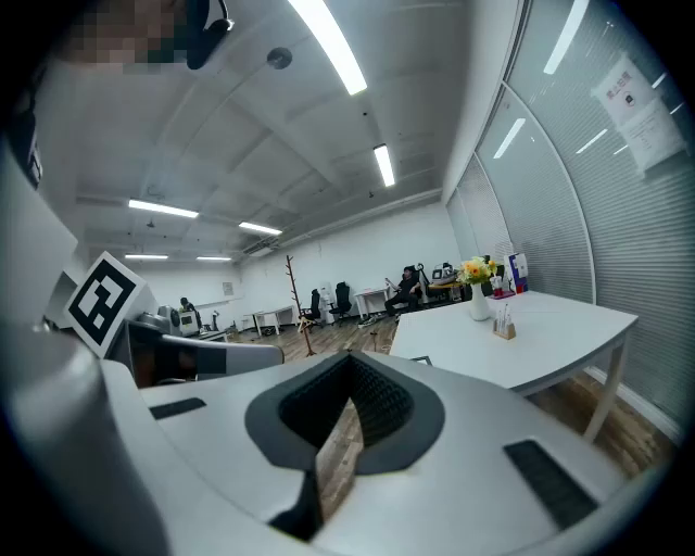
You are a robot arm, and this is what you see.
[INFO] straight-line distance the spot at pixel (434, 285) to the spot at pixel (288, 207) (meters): 4.47
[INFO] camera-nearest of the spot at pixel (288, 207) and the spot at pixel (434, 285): spot at pixel (434, 285)
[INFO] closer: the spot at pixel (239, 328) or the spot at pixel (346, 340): spot at pixel (346, 340)
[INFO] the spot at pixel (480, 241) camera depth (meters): 2.38
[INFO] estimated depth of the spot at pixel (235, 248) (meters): 5.84
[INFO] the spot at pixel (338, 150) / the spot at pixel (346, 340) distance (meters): 3.92
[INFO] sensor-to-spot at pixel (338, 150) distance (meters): 2.93
